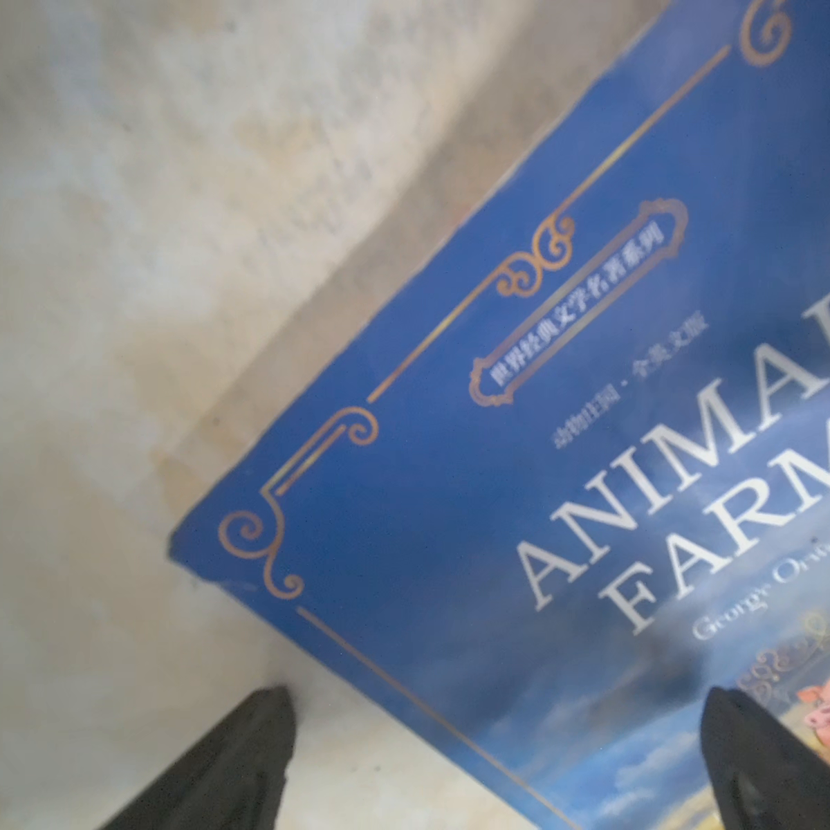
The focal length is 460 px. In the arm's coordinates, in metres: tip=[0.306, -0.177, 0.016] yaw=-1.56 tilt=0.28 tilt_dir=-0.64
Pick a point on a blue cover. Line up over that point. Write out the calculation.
Blue cover: at (718, 430)
Spot straight below the gripper: (472, 678)
Gap right in the image: about 0.045 m
Gap up in the image: about 0.051 m
Image right, in the arm's axes = (cos(yaw), sin(yaw)) = (cos(-1.56), sin(-1.56)) = (0.011, -1.000)
Image up, in the arm's axes = (-sin(yaw), cos(yaw)) = (1.000, 0.011)
Move = gap right * image right + gap up * image up = 0.045 * (0.011, -1.000) + 0.051 * (1.000, 0.011) = (0.051, -0.044) m
Goal = tip + move = (0.306, -0.177) + (0.051, -0.044) = (0.357, -0.221) m
Length of the move = sqrt(0.051^2 + (-0.044)^2) = 0.067 m
Lined up before the move (within 0.02 m)? 0.067 >= 0.02, so no
